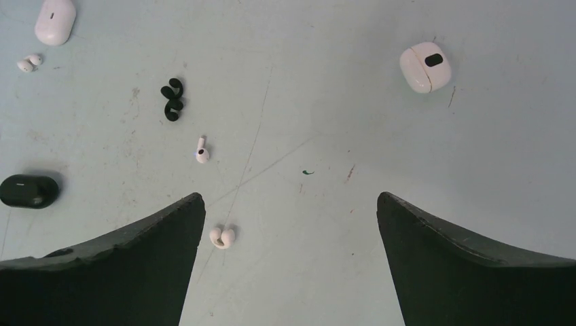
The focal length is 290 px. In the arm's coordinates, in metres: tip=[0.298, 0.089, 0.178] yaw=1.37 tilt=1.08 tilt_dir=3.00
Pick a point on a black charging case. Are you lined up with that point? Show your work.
Black charging case: at (28, 191)
Where the gripper would land if lowered vertically: (310, 210)
Gap right in the image: about -0.323 m
Gap up in the image: about 0.025 m
Image right, in the arm's axes = (cos(yaw), sin(yaw)) = (cos(1.37), sin(1.37)) = (0.199, 0.980)
Image up, in the arm's axes = (-sin(yaw), cos(yaw)) = (-0.980, 0.199)
Move = gap right * image right + gap up * image up = -0.323 * (0.199, 0.980) + 0.025 * (-0.980, 0.199) = (-0.089, -0.312) m
Goal = tip + move = (0.298, 0.089) + (-0.089, -0.312) = (0.209, -0.223) m
Distance to move = sqrt((-0.089)^2 + (-0.312)^2) = 0.324 m
Lined up (within 0.02 m)? 0.324 >= 0.02, so no
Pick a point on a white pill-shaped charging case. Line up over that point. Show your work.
White pill-shaped charging case: at (424, 66)
Where the gripper would land if lowered vertically: (310, 210)
Gap right in the image: about 0.125 m
Gap up in the image: about 0.146 m
Image right, in the arm's axes = (cos(yaw), sin(yaw)) = (cos(1.37), sin(1.37)) = (0.199, 0.980)
Image up, in the arm's axes = (-sin(yaw), cos(yaw)) = (-0.980, 0.199)
Move = gap right * image right + gap up * image up = 0.125 * (0.199, 0.980) + 0.146 * (-0.980, 0.199) = (-0.118, 0.152) m
Goal = tip + move = (0.298, 0.089) + (-0.118, 0.152) = (0.180, 0.241) m
Distance to move = sqrt((-0.118)^2 + 0.152^2) = 0.192 m
Lined up before the move (within 0.02 m)? 0.192 >= 0.02, so no
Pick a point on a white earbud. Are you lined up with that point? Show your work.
White earbud: at (221, 238)
Where the gripper would land if lowered vertically: (310, 210)
Gap right in the image: about -0.098 m
Gap up in the image: about -0.028 m
Image right, in the arm's axes = (cos(yaw), sin(yaw)) = (cos(1.37), sin(1.37)) = (0.199, 0.980)
Image up, in the arm's axes = (-sin(yaw), cos(yaw)) = (-0.980, 0.199)
Move = gap right * image right + gap up * image up = -0.098 * (0.199, 0.980) + (-0.028) * (-0.980, 0.199) = (0.008, -0.102) m
Goal = tip + move = (0.298, 0.089) + (0.008, -0.102) = (0.306, -0.013) m
Distance to move = sqrt(0.008^2 + (-0.102)^2) = 0.102 m
Lined up (within 0.02 m)? 0.102 >= 0.02, so no
